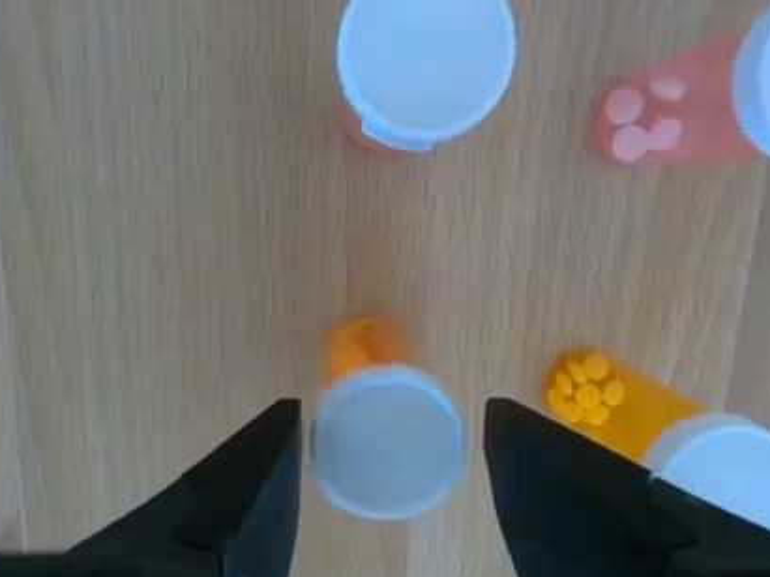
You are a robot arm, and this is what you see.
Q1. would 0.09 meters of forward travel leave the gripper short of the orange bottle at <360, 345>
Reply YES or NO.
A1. NO

